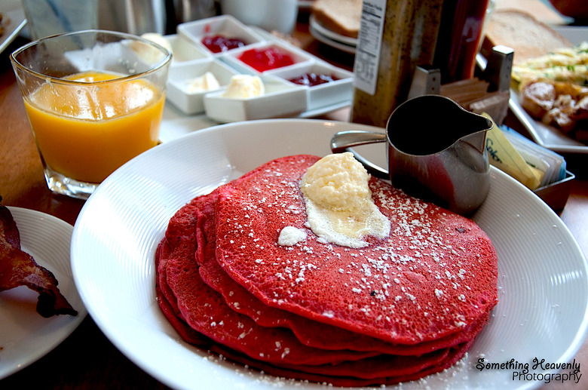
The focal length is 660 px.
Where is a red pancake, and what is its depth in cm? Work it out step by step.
Location: (324, 285)
Endpoints: (155, 261), (493, 306)
Span in the image = sqrt((493 - 155)^2 + (306 - 261)^2) = 341 px
Actual span ≈ 15.0 cm
Distance = focal length * actual span / span in the image = 660 * 15.0 / 341 = 29.0 cm
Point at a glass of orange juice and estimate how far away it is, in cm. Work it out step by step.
Location: (90, 102)
Endpoints: (63, 193), (113, 32)
Span in the image = sqrt((113 - 63)^2 + (193 - 32)^2) = 169 px
Actual span ≈ 9.7 cm
Distance = focal length * actual span / span in the image = 660 * 9.7 / 169 = 37.9 cm
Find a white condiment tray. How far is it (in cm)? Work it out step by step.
Location: (231, 65)
Endpoints: (173, 60), (351, 95)
Span in the image = sqrt((351 - 173)^2 + (95 - 60)^2) = 181 px
Actual span ≈ 13.8 cm
Distance = focal length * actual span / span in the image = 660 * 13.8 / 181 = 50.3 cm
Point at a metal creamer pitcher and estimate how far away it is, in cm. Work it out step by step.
Location: (430, 152)
Endpoints: (337, 133), (488, 172)
Span in the image = sqrt((488 - 337)^2 + (172 - 133)^2) = 156 px
Actual span ≈ 8.4 cm
Distance = focal length * actual span / span in the image = 660 * 8.4 / 156 = 35.5 cm
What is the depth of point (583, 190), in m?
0.419
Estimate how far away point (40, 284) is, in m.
0.289
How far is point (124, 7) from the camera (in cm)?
56.7
